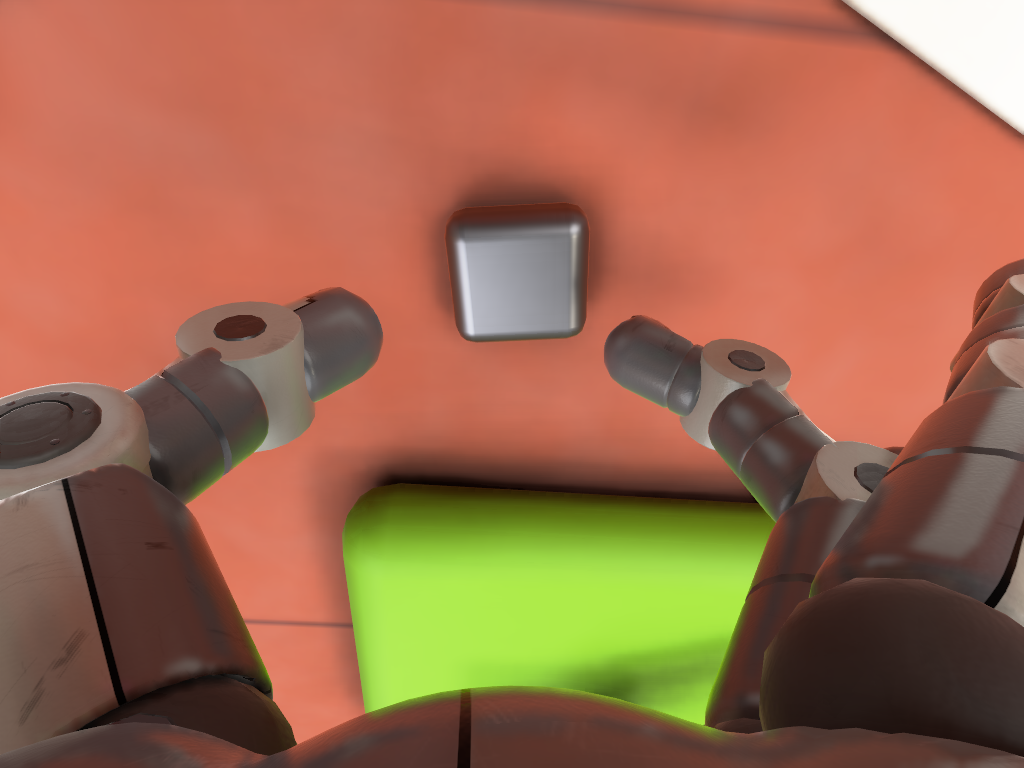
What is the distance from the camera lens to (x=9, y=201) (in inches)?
7.52

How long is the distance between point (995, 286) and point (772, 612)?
98mm

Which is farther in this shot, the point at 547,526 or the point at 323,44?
the point at 547,526

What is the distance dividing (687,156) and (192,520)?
0.581 feet

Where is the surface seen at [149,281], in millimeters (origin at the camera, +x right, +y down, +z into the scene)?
(-139, -39, 210)

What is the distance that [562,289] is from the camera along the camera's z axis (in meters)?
0.192

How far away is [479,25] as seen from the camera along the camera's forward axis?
0.162 metres

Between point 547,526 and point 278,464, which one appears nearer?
point 547,526

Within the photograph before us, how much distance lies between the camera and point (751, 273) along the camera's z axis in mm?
211

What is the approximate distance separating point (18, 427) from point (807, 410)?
0.885 ft

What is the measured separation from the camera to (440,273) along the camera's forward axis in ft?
0.686

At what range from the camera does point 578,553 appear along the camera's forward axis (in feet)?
0.799

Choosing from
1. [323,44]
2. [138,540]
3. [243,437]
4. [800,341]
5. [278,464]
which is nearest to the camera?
[138,540]

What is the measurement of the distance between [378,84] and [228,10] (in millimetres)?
45

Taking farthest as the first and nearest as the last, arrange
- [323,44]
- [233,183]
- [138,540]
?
[233,183], [323,44], [138,540]

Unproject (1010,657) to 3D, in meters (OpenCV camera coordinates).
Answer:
(0.038, 0.021, 0.042)

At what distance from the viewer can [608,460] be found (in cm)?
26.9

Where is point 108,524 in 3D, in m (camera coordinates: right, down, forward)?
(-0.056, 0.019, 0.076)

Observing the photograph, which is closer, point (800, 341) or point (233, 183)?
point (233, 183)

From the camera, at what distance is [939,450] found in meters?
0.067

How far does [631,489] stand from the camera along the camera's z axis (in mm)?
281

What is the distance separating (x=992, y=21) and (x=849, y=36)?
0.038 metres

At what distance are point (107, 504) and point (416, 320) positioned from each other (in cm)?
15.0
